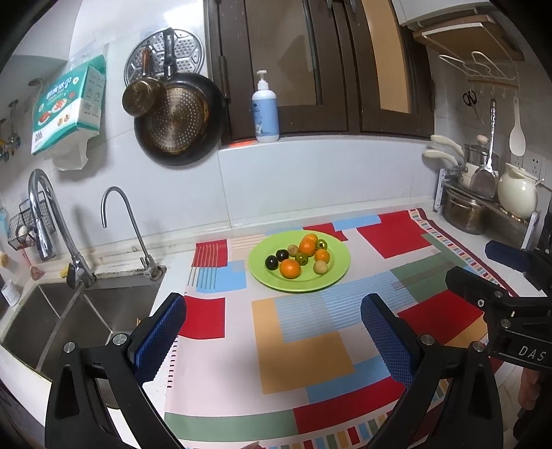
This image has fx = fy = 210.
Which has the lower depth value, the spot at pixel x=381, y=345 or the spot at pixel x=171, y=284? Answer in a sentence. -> The spot at pixel x=381, y=345 and the spot at pixel x=171, y=284 differ in depth, and the closer of them is the spot at pixel x=381, y=345.
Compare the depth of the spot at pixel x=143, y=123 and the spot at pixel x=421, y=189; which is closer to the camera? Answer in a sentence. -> Looking at the spot at pixel x=143, y=123 and the spot at pixel x=421, y=189, what sits nearer the lens is the spot at pixel x=143, y=123.
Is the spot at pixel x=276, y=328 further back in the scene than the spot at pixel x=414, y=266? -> No
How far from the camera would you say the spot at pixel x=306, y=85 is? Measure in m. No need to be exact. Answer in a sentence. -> The camera depth at the spot at pixel x=306, y=85 is 0.48 meters.
